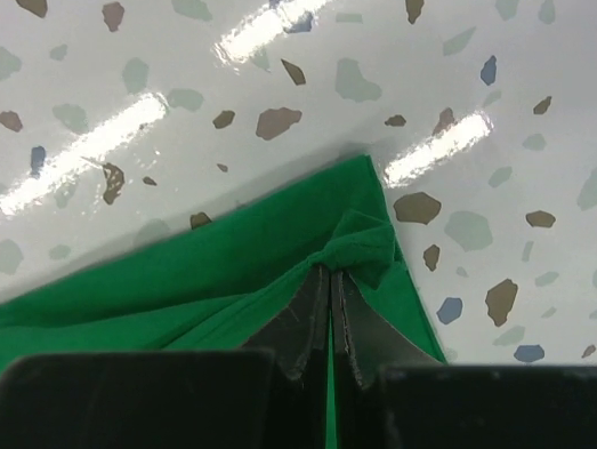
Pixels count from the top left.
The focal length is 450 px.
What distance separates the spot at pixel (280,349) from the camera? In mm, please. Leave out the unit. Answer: 80
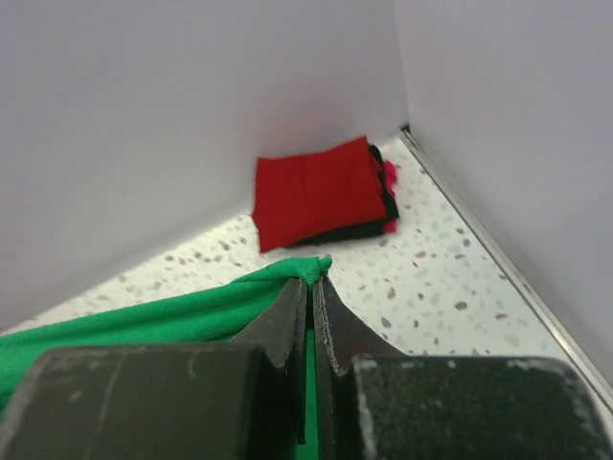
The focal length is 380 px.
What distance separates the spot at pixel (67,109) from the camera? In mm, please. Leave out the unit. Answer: 617
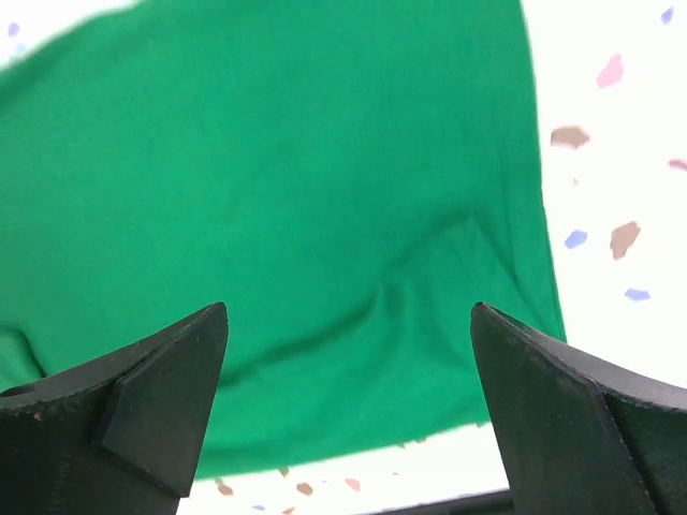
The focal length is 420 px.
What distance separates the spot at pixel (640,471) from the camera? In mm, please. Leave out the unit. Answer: 63
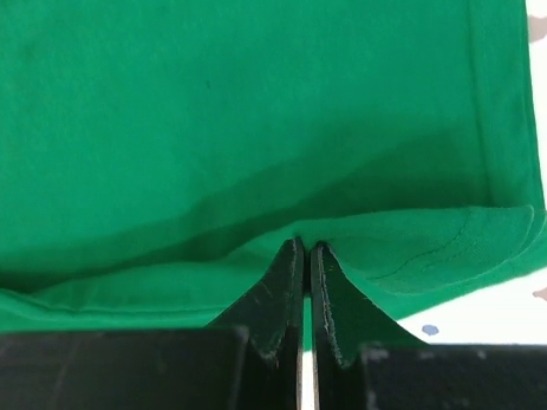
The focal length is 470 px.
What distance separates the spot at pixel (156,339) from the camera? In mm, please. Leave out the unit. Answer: 35
